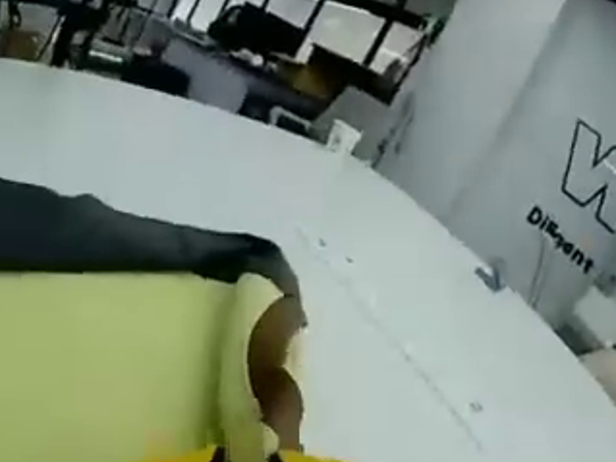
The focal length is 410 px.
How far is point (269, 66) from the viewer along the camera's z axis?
7.636ft

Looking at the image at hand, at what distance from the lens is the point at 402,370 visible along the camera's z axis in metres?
0.317

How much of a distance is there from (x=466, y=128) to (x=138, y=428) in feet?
8.387

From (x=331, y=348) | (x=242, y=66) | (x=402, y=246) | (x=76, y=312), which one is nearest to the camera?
(x=76, y=312)

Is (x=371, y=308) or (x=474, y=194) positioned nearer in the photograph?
(x=371, y=308)

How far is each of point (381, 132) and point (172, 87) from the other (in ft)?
4.477

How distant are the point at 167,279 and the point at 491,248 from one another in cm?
255.4

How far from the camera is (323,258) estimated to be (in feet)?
1.381

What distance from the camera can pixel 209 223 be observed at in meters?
0.355

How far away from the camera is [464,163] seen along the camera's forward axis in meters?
2.365

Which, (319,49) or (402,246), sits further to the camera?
(319,49)

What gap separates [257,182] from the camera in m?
0.517

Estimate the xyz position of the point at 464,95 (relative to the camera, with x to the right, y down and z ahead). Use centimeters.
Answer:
(101.9, -85.7, 237.1)

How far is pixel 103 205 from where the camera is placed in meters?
0.265

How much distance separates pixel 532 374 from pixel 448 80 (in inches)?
92.92

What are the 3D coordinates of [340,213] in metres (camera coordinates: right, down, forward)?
(0.048, -0.025, 0.587)

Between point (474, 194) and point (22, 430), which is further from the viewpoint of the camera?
point (474, 194)

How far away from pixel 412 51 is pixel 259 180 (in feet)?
7.800

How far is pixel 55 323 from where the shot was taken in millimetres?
167

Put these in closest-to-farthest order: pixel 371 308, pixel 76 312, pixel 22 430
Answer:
pixel 22 430
pixel 76 312
pixel 371 308

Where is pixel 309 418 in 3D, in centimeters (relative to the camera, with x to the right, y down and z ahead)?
(0.4, 10.7, 21.7)

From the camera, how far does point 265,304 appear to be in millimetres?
229

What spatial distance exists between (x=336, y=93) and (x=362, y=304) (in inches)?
89.22
